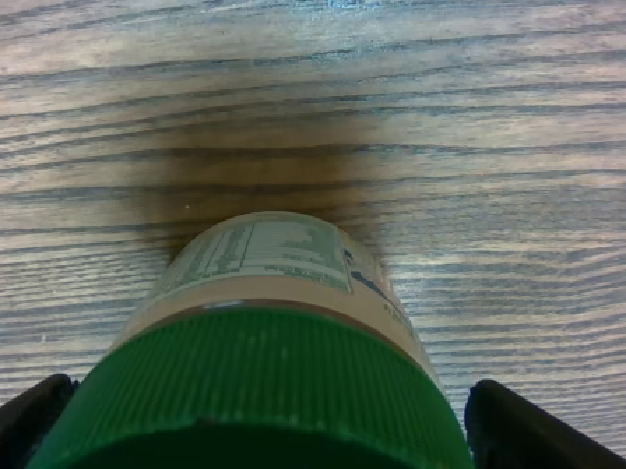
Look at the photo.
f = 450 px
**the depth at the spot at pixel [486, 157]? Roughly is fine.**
I'd say 0.12 m.

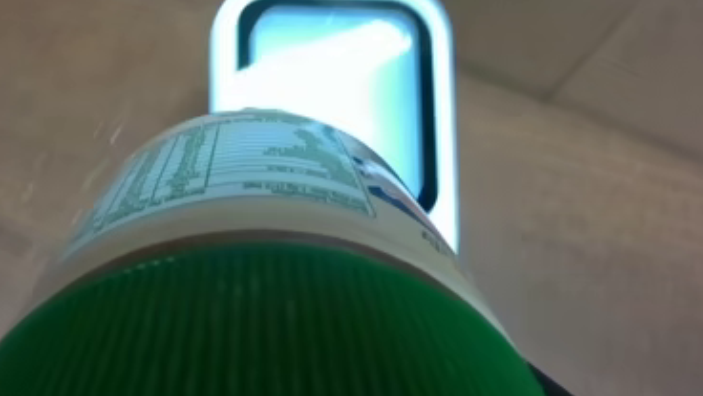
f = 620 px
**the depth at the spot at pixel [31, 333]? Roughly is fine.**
I'd say 0.06 m.

